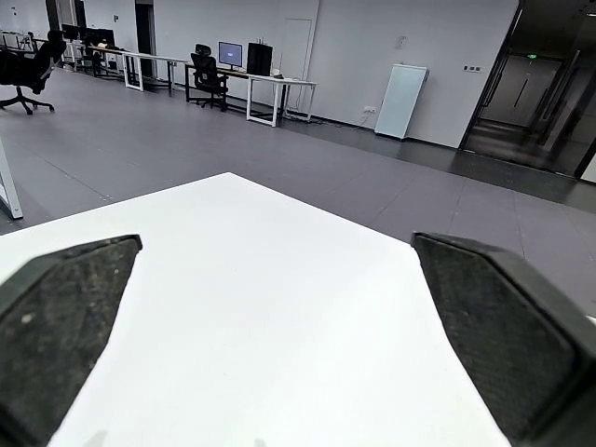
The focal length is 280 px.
Looking through the camera, the point at (425, 378) is about 0.226m away.
The distance between the lens and the point at (469, 283) is 0.069m.
The estimated depth of the point at (57, 270) from the camera is 0.063m.
Depth-wise, of the point at (460, 300) and the point at (162, 362), the nearer is the point at (460, 300).
The point at (304, 267) appears at a camera distance of 0.338m.
The vector from the point at (162, 362) to the point at (57, 270) has a length of 0.172m.
Relative to the camera, the point at (247, 290) sits at a depth of 0.289m.
The 3D distance between the point at (460, 300) and the point at (469, 283) comes to 0.006m.
